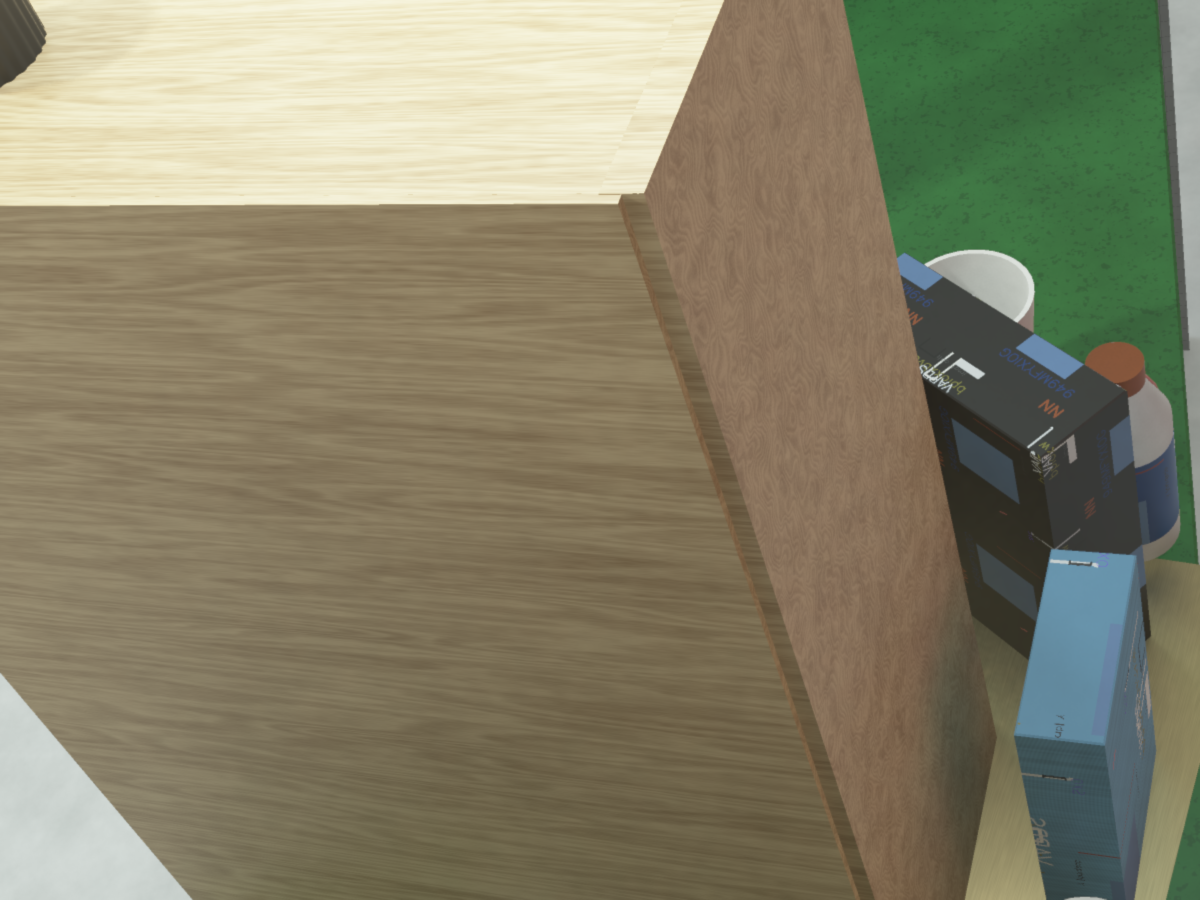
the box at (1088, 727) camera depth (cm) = 80.8
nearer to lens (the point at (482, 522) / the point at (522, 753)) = point at (482, 522)
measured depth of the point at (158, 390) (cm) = 64.2
